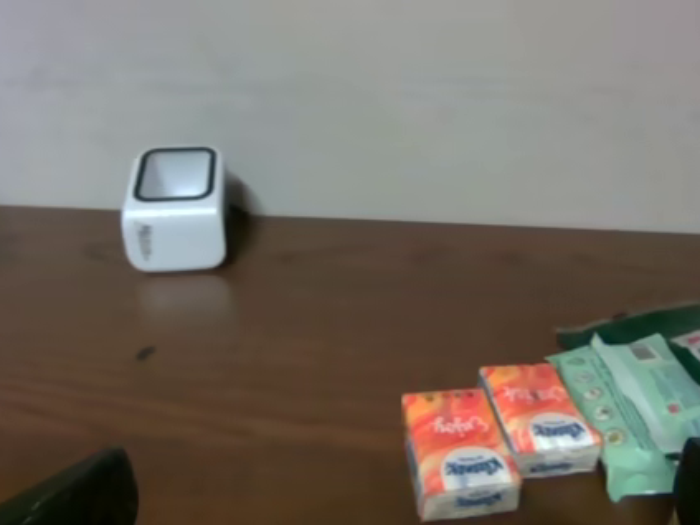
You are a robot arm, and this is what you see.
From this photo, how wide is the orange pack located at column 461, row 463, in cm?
5.3 cm
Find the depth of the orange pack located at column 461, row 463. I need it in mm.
281 mm
